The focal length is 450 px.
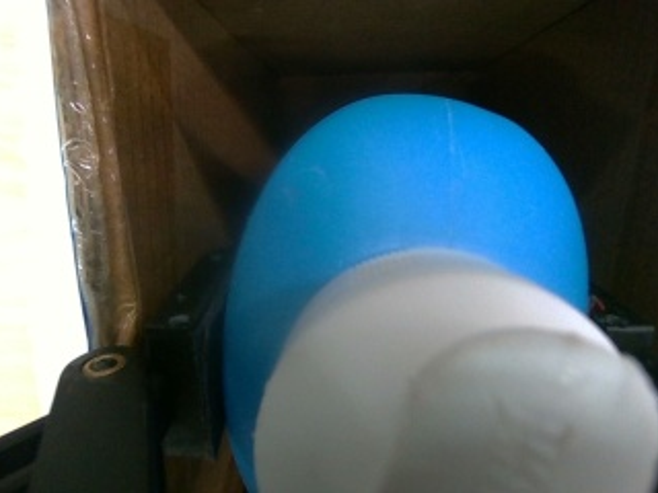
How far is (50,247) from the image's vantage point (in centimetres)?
24.8

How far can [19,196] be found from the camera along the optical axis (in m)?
0.250

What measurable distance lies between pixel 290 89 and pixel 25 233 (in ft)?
0.563

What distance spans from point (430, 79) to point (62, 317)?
24.2cm

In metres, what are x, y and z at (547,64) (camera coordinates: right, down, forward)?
(0.063, -0.052, 0.127)

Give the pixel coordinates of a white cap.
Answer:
(469, 378)

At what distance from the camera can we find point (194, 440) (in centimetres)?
7.5

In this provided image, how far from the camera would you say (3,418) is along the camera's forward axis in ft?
0.920

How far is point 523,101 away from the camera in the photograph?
0.152 metres

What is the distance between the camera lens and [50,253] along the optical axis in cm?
24.9

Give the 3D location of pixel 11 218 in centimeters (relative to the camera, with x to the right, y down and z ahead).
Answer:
(-18.1, -1.6, 25.3)

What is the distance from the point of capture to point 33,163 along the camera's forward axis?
243 mm

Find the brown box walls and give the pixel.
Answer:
(101, 175)

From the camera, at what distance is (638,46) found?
0.084m

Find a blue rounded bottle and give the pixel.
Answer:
[410,216]

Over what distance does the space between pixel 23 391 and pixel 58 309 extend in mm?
67
